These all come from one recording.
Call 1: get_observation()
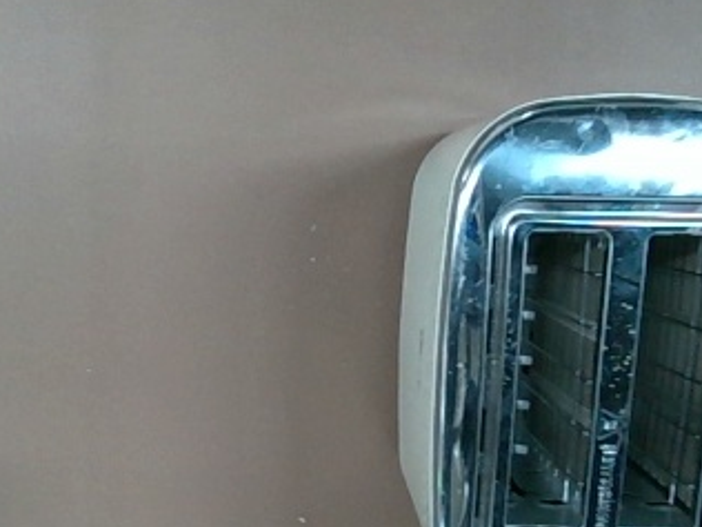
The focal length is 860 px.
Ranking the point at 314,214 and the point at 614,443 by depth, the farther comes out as the point at 314,214.
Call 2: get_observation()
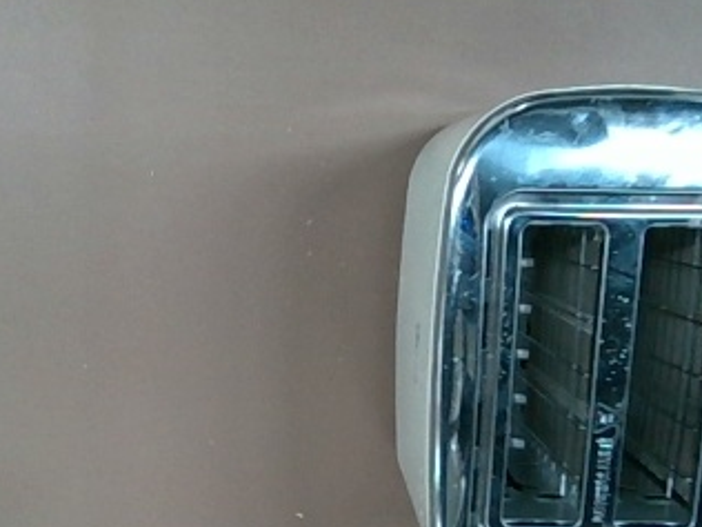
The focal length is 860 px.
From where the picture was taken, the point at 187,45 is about 54.6 cm away.
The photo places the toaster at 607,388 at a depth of 38.7 cm.
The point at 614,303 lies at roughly 38.5 cm from the camera.
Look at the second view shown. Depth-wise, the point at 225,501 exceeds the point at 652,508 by 15.7 cm.
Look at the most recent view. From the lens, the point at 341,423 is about 56.9 cm away.
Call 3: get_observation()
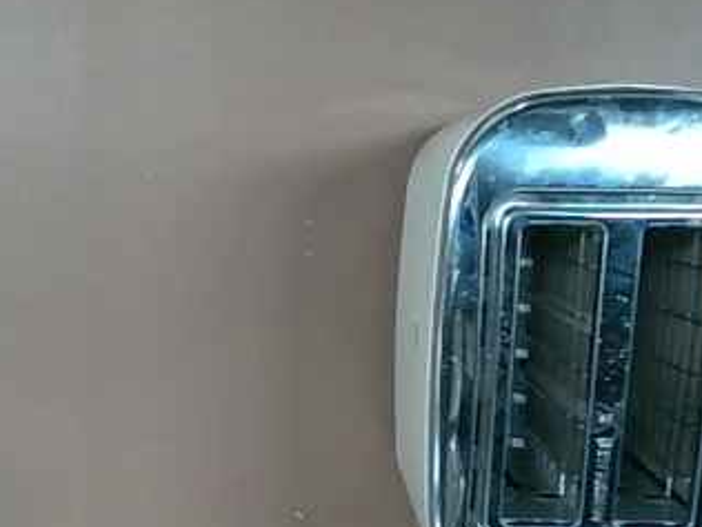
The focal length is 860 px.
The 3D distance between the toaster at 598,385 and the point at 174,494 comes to 30.8 cm.
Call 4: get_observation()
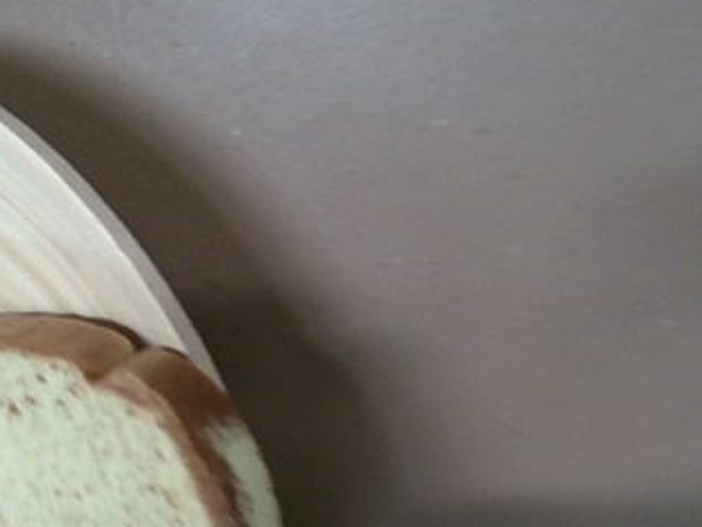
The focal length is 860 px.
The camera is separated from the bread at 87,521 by 19.0 cm.
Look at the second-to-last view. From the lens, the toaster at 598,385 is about 38.8 cm away.
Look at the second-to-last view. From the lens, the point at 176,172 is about 55.1 cm away.
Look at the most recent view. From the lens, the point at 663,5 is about 18.2 cm away.
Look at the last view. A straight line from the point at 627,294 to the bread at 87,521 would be 13.2 cm long.
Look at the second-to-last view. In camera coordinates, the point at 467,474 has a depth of 39.2 cm.
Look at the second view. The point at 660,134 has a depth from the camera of 38.1 cm.
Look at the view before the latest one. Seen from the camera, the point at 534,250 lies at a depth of 47.6 cm.
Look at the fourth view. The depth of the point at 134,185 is 23.2 cm.
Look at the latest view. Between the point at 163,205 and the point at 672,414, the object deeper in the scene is the point at 163,205.
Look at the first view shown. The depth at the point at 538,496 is 43.0 cm.
